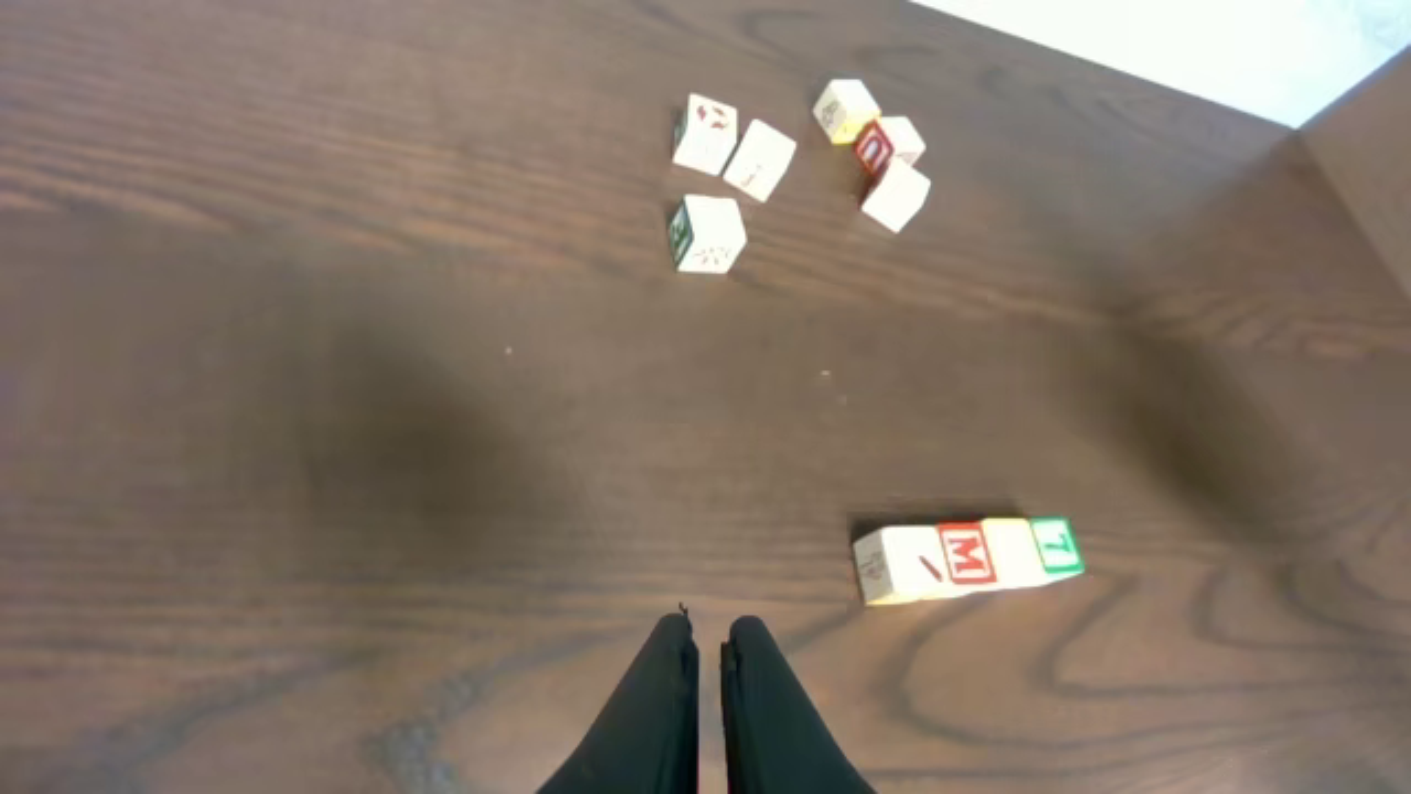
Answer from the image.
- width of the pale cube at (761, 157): 3.1 cm
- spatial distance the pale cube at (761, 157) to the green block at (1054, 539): 26.5 cm
